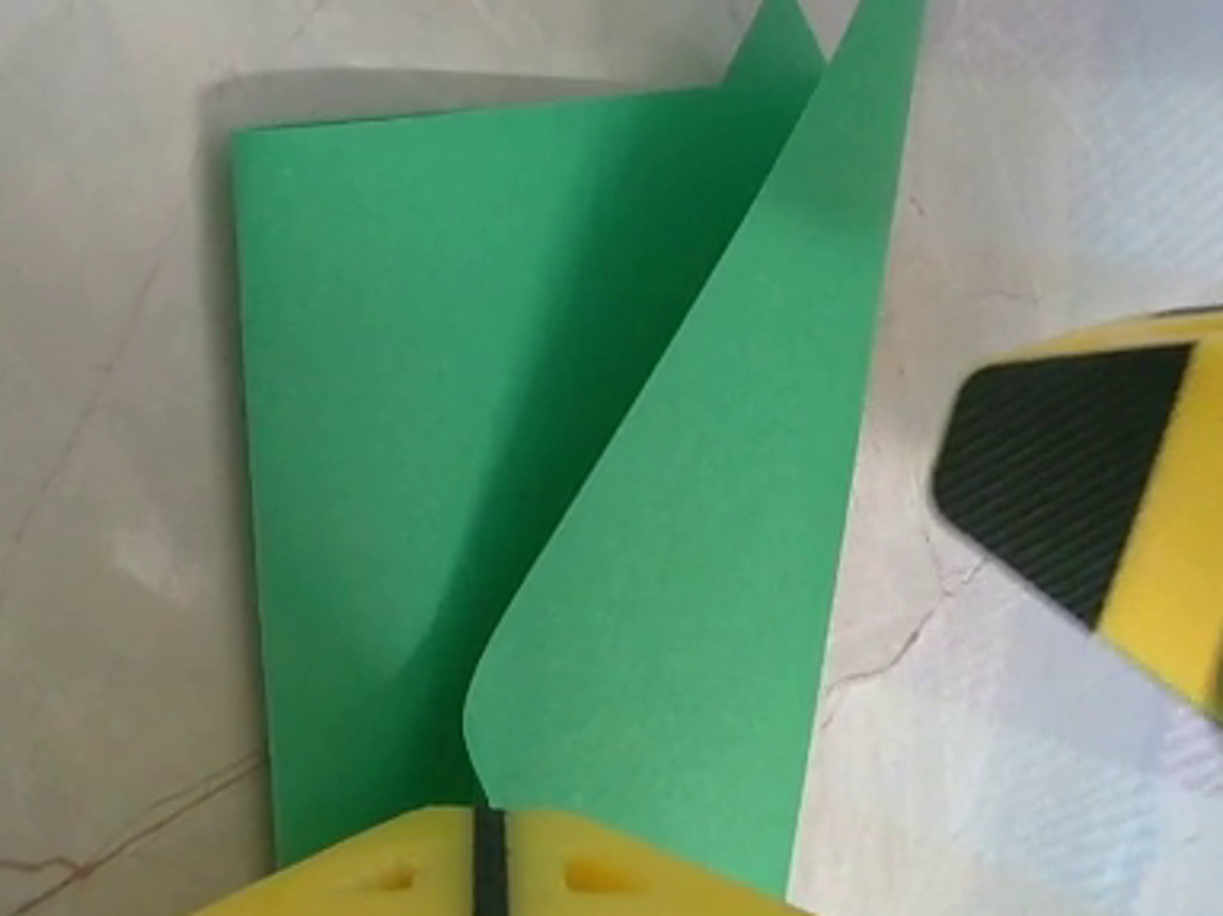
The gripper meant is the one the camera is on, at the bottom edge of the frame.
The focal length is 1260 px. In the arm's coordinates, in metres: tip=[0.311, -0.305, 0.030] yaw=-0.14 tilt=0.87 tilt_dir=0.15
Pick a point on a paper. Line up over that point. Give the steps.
Paper: pixel (407, 371)
Spot straight below the gripper: (385, 826)
Gap right in the picture ≈ 0.000 m
Gap up in the picture ≈ 0.038 m
Picture right, in the arm's axes = (cos(yaw), sin(yaw)) = (cos(-0.14), sin(-0.14)) = (0.990, -0.140)
Picture up, in the arm's axes = (-sin(yaw), cos(yaw)) = (0.140, 0.990)
Move = gap right · picture right + gap up · picture up = 0.000 · (0.990, -0.140) + 0.038 · (0.140, 0.990) = (0.005, 0.038) m
New position = tip + move = (0.311, -0.305) + (0.005, 0.038) = (0.316, -0.267) m
Distance to move = √(0.005² + 0.038²) = 0.038 m
Already lined up (within 0.02 m)? 0.038 ≥ 0.02, so no
